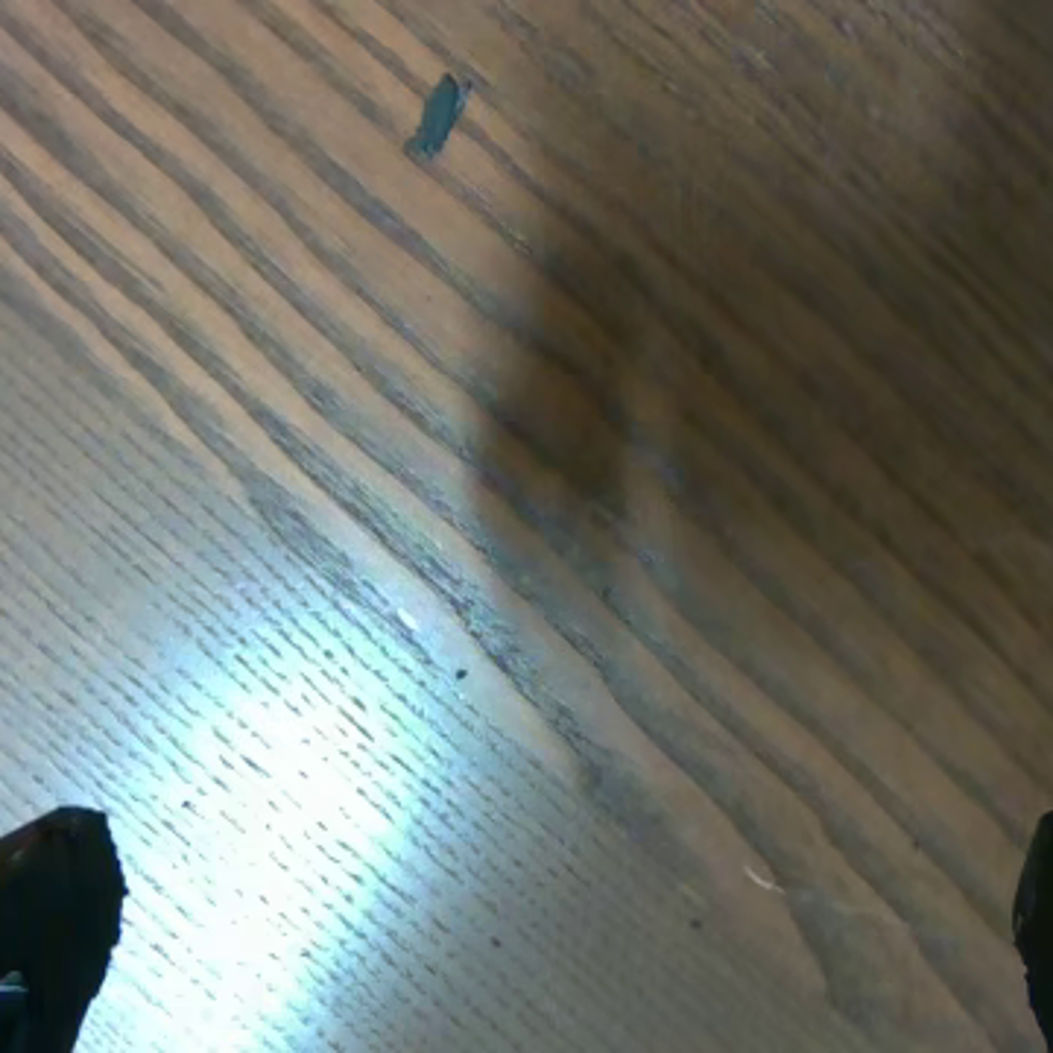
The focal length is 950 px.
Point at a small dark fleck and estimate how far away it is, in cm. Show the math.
Pixel: (448, 92)
Edges: (417, 159), (456, 81)
Span in the image = √((456 - 417)² + (159 - 81)²) = 87 px
Real span ≈ 1.5 cm
Distance = focal length × real span / span in the image = 950 × 1.5 / 87 = 16.4 cm
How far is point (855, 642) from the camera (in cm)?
17.3
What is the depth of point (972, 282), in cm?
16.4
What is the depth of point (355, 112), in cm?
16.4
